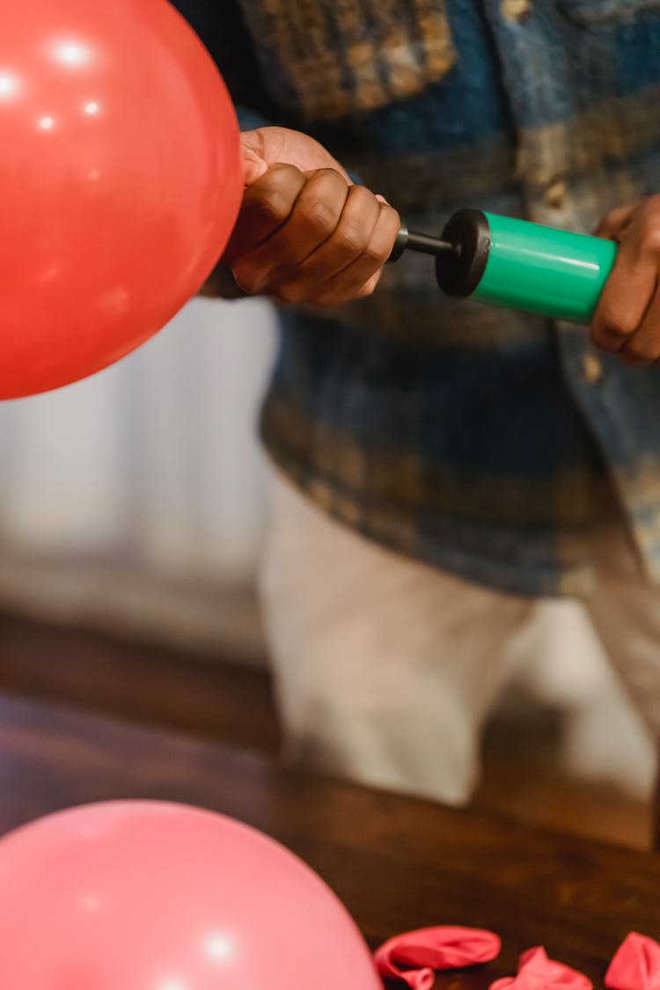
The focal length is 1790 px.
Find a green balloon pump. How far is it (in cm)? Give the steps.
Pixel: (517, 264)
Opposite edges: (398, 240), (605, 280)
Span in pixels = √((605 - 398)² + (280 - 240)²) = 211 px
Physical span ≈ 14.5 cm
Distance from the camera = focal length · physical span / span in pixels = 1790 · 14.5 / 211 = 123.0 cm
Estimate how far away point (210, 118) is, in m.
1.05
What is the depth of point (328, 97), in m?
1.48
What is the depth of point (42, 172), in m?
0.99
